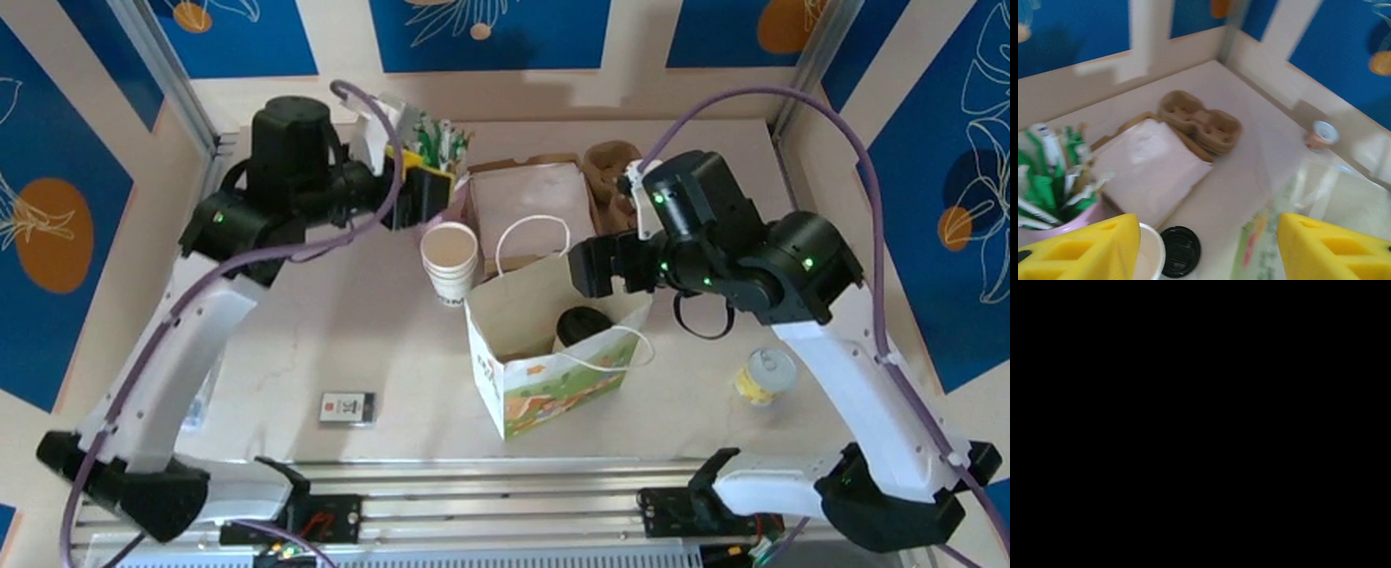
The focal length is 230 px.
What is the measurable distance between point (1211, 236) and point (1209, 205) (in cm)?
6.7

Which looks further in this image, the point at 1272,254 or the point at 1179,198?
the point at 1179,198

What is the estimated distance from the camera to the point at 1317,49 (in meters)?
0.67

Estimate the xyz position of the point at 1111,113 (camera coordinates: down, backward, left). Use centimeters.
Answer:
(-7.1, -60.8, 24.8)

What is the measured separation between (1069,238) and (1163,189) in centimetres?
41.8

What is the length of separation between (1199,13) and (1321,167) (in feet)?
1.93

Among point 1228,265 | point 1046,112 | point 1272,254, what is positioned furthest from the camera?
point 1046,112

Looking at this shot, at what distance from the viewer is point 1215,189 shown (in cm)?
53.9

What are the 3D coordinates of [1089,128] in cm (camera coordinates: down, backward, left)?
(-2.7, -56.3, 28.5)

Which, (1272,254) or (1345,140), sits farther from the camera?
(1345,140)

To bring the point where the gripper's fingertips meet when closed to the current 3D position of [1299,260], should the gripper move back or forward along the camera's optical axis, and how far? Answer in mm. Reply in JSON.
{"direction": "back", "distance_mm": 20}

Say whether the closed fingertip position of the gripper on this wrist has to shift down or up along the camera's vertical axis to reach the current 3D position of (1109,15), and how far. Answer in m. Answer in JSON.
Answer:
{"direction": "up", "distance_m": 0.305}

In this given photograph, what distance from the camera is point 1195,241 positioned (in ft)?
1.42

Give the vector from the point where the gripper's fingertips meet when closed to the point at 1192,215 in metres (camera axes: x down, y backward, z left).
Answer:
(0.127, -0.395, 0.029)

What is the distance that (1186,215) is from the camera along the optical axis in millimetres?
487

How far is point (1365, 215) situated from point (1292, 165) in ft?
1.06

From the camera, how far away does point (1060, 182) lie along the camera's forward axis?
0.981ft

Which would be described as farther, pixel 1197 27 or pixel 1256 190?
pixel 1197 27

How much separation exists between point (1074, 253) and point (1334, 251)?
0.270ft

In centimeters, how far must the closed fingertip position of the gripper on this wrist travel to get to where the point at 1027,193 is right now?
24.8

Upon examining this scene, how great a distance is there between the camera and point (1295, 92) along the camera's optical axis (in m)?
0.78

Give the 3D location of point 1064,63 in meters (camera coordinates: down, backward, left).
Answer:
(-0.165, -0.495, 0.305)

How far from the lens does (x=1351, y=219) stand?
342mm

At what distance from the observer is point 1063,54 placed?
479mm

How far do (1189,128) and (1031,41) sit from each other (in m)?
0.35

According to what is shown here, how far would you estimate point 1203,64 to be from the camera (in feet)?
2.78

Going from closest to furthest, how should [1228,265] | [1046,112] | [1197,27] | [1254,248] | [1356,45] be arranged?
[1254,248]
[1228,265]
[1046,112]
[1356,45]
[1197,27]
